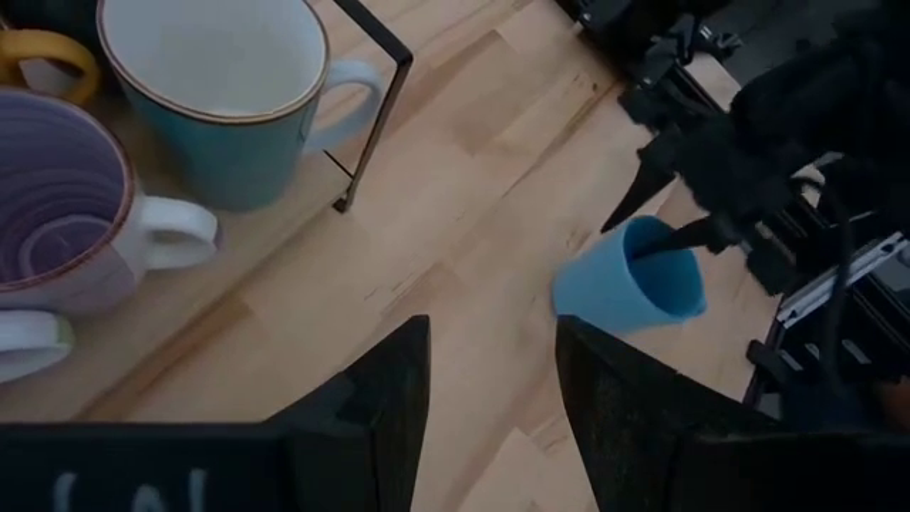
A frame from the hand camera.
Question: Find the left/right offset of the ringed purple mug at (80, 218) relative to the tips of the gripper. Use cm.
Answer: Left by 21.6 cm.

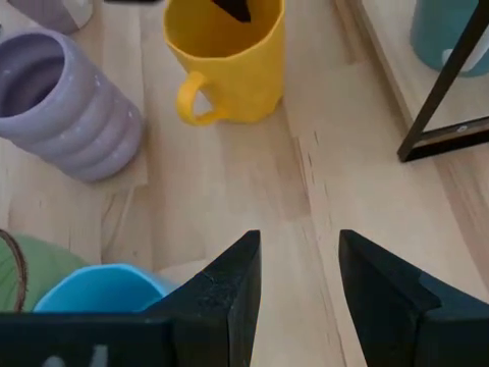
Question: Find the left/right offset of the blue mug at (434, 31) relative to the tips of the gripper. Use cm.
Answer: Right by 10.4 cm.

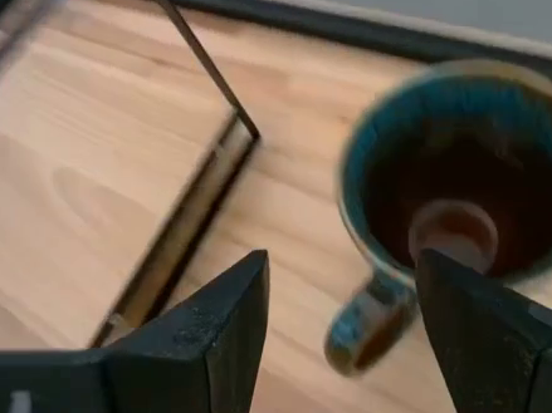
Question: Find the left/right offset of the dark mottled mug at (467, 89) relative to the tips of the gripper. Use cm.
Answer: Right by 5.6 cm.

